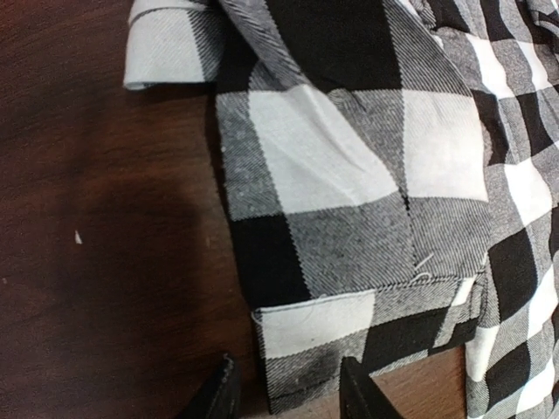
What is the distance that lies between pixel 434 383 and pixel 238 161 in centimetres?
14.1

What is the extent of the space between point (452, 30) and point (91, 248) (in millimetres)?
179

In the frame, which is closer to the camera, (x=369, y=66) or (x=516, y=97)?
(x=369, y=66)

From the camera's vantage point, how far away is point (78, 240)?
0.263 feet

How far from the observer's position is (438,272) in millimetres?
98

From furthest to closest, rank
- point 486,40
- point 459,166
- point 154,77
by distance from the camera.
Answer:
point 486,40
point 459,166
point 154,77

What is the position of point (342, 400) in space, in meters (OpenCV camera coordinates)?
(0.015, 0.047, 0.065)

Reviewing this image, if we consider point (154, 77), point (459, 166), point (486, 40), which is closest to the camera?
point (154, 77)

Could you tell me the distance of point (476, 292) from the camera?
11.0cm

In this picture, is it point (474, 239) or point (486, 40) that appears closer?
point (474, 239)

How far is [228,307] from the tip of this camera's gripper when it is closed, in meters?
0.03

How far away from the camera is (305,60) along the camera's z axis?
0.259ft

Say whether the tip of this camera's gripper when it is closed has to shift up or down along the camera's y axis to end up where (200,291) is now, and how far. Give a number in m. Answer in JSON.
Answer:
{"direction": "up", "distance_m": 0.029}

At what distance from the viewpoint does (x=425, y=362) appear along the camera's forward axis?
118mm

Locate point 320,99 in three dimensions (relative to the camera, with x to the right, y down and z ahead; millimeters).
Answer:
(10, -34, 79)

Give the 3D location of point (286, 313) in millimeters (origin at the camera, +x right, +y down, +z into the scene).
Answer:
(0, 30, 90)

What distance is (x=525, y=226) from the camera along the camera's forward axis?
12.5cm

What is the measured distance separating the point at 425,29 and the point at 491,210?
90 mm

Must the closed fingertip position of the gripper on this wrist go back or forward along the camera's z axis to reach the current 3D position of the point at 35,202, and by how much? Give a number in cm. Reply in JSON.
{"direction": "back", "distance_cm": 1.8}

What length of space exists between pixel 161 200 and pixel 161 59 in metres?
0.04

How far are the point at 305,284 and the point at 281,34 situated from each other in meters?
0.08

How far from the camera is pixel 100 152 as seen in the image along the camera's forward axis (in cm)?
8.2

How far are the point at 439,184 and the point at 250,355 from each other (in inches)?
3.55

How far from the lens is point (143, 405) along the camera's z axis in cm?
8.6

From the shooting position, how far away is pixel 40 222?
0.249 ft

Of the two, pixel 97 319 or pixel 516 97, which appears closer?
pixel 97 319

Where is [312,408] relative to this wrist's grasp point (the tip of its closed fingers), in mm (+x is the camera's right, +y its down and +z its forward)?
(10, 26, 11)
